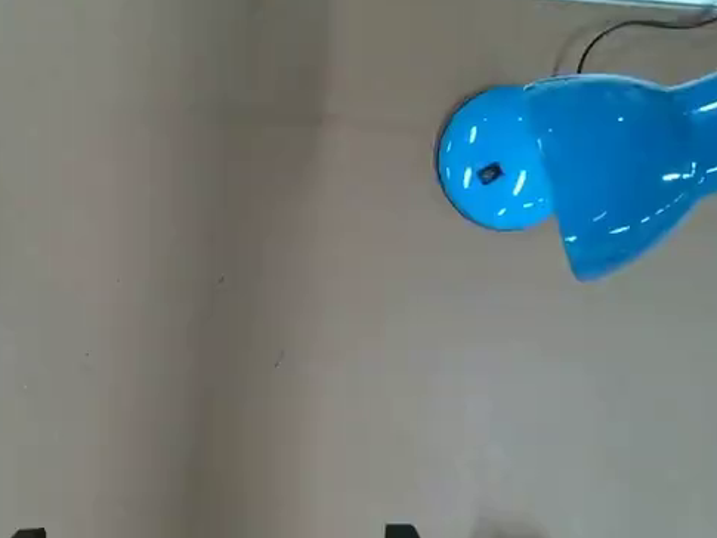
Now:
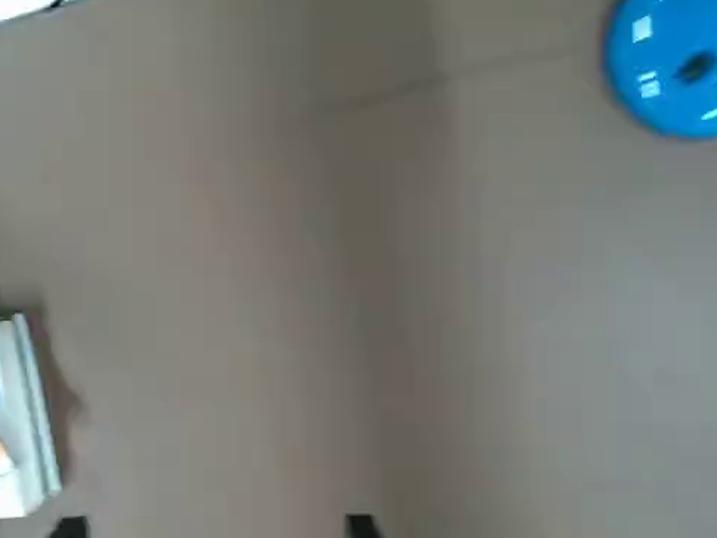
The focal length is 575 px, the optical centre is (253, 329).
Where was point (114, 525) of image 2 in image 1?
out of view
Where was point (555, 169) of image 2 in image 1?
[386, 219]
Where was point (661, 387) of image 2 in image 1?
[419, 409]
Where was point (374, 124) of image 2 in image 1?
[260, 140]
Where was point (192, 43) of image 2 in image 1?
[131, 23]
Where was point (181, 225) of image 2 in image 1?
[78, 170]
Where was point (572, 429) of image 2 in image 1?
[348, 426]
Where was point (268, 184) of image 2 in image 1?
[162, 159]
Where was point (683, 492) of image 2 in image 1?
[415, 495]
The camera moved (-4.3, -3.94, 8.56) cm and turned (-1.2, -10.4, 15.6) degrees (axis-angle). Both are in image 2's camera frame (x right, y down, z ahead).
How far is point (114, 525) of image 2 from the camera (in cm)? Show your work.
Same point in image 1: out of view, so can't triangulate
Depth ~ 53.6 cm
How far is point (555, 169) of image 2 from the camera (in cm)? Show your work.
Same point in image 1: (386, 219)
Lens distortion: small
Corrected for the turn = (386, 219) rotated by (1.2, 10.4, -15.6) degrees = (462, 152)
Shift in x = 462 - 555 = -93 px
Pixels from centre = 462 - 253 = 209 px
Depth = (focal length * move right - pixels from centre * move ahead) / shift = (575 * (-4.3) - 209 * 8.56) / (-93) = (-2472.5 - 1789.04) / (-93) = -4261.54 / (-93) = 45.8 cm
